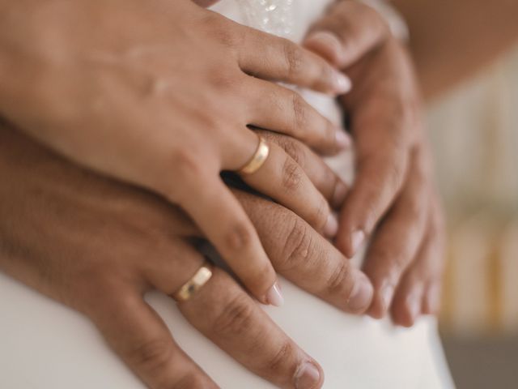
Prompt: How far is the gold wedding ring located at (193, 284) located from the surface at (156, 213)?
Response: Around 0.034 metres.

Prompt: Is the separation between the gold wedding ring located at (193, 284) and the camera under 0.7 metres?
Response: Yes.

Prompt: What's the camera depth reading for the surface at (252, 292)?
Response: Around 0.383 metres.

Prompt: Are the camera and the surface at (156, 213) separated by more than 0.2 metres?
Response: Yes.

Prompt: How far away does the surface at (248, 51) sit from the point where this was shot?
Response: Around 0.400 metres.

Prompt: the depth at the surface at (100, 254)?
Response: Around 0.366 metres.

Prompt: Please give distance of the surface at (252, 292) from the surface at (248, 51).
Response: Around 0.110 metres.

